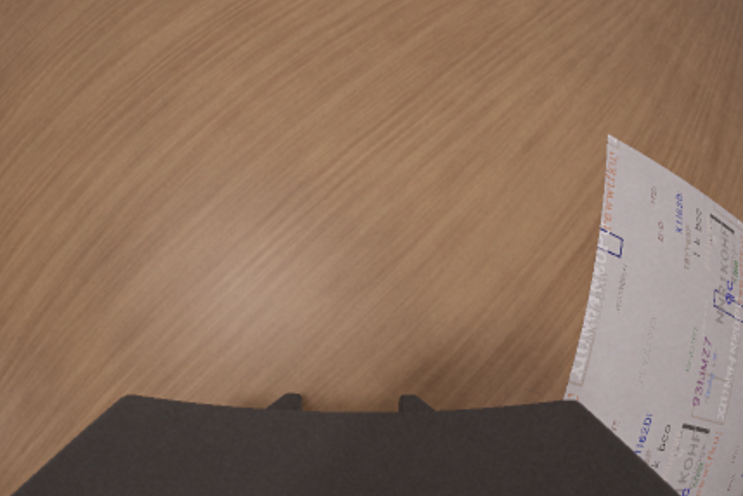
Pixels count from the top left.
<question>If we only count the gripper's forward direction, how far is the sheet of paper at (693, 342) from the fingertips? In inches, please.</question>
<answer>0.5 inches</answer>
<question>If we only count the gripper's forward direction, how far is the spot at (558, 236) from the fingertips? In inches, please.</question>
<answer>1.1 inches</answer>
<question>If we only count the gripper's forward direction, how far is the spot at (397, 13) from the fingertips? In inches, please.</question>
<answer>2.8 inches</answer>
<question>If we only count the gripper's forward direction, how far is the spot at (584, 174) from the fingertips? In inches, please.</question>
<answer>1.6 inches</answer>
